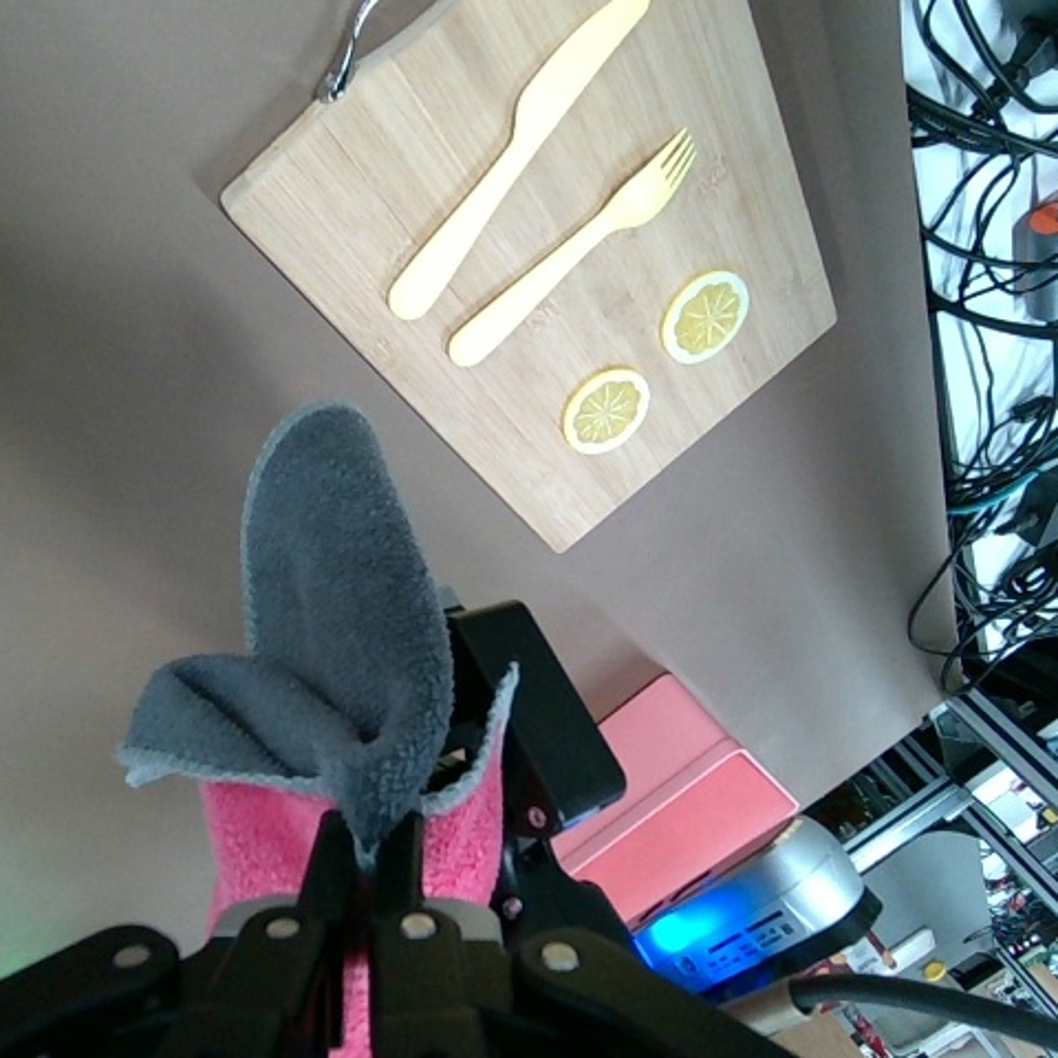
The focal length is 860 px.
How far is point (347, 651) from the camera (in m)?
0.181
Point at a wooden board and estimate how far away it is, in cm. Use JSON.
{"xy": [364, 175], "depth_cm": 37.8}
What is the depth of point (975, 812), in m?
1.696
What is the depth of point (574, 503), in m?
0.579
